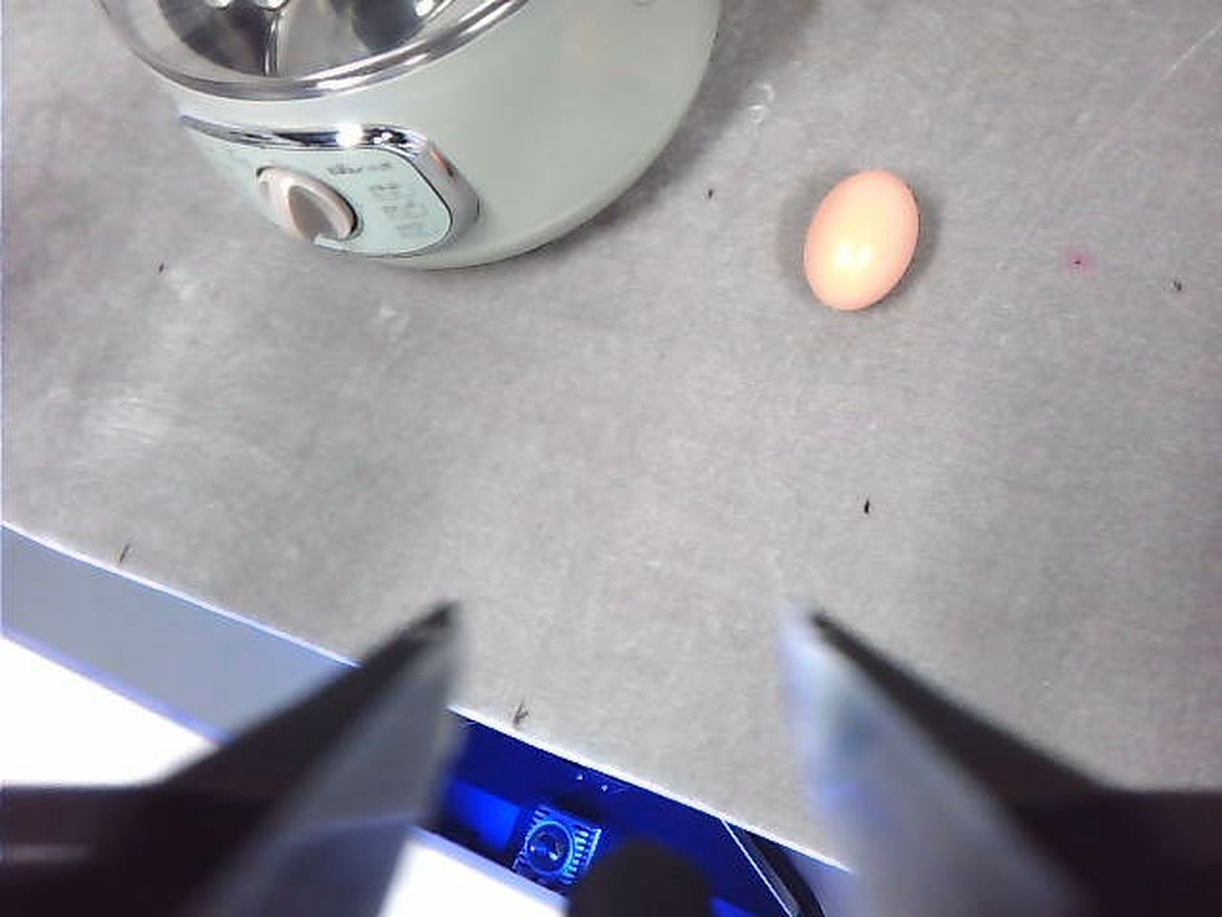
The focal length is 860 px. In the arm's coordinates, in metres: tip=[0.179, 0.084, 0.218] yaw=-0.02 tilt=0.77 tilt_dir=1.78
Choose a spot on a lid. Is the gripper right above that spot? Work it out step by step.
Lid: pixel (197, 56)
Spot straight below the gripper: (738, 725)
Error right in the picture ~ -0.183 m
Error up in the picture ~ 0.232 m
Picture right, in the arm's axes = (cos(yaw), sin(yaw)) = (cos(-0.02), sin(-0.02)) = (1.000, -0.020)
Picture up, in the arm's axes = (-sin(yaw), cos(yaw)) = (0.020, 1.000)
Move = error right * picture right + error up * picture up = -0.183 * (1.000, -0.020) + 0.232 * (0.020, 1.000) = (-0.178, 0.236) m
Target = tip + move = (0.179, 0.084) + (-0.178, 0.236) = (0.001, 0.320) m
Distance to move = sqrt((-0.178)**2 + 0.236**2) = 0.296 m
Lined up (within 0.02 m)? 0.296 >= 0.02, so no
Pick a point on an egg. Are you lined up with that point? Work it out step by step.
Egg: pixel (863, 230)
Spot straight below the gripper: (738, 725)
Error right in the picture ~ 0.060 m
Error up in the picture ~ 0.184 m
Picture right, in the arm's axes = (cos(yaw), sin(yaw)) = (cos(-0.02), sin(-0.02)) = (1.000, -0.020)
Picture up, in the arm's axes = (-sin(yaw), cos(yaw)) = (0.020, 1.000)
Move = error right * picture right + error up * picture up = 0.060 * (1.000, -0.020) + 0.184 * (0.020, 1.000) = (0.064, 0.183) m
Target = tip + move = (0.179, 0.084) + (0.064, 0.183) = (0.243, 0.267) m
Distance to move = sqrt(0.064**2 + 0.183**2) = 0.194 m
Lined up (within 0.02 m)? 0.194 >= 0.02, so no
